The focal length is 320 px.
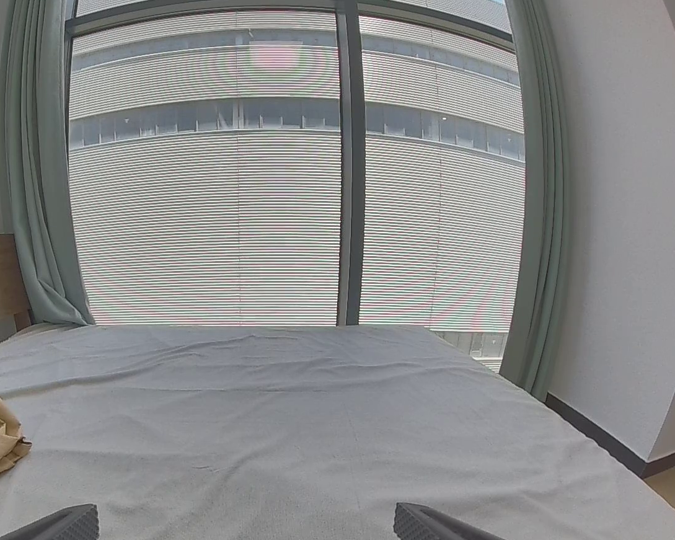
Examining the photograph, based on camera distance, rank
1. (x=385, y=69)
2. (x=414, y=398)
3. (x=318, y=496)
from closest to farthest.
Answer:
(x=318, y=496), (x=414, y=398), (x=385, y=69)

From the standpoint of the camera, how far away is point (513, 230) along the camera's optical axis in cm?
171.4

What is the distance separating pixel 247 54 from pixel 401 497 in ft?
5.957

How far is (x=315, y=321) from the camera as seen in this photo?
1612mm

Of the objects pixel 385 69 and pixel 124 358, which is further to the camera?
pixel 385 69

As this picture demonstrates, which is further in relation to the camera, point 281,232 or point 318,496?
point 281,232

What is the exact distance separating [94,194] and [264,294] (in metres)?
0.969

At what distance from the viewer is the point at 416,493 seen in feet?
1.401

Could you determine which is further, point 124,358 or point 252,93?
point 252,93

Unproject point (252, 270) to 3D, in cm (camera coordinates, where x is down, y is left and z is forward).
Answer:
(-0.4, 39.7, 150.6)

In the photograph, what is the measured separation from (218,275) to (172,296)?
245 mm

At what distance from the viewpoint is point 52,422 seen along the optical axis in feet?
1.463

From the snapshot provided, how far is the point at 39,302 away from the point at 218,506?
4.611ft

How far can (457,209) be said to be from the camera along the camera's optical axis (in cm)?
163.5

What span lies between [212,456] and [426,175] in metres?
1.511

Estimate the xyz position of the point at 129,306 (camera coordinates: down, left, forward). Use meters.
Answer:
(0.141, 0.983, 1.322)

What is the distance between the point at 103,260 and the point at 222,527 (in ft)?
4.667

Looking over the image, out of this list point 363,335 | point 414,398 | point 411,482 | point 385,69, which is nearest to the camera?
point 411,482

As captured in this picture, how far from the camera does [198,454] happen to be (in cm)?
45.5

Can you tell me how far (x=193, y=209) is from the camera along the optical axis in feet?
4.615

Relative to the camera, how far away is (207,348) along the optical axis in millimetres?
1028

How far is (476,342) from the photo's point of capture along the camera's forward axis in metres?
1.712

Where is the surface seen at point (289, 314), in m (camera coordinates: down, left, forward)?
(0.216, 0.233, 1.569)
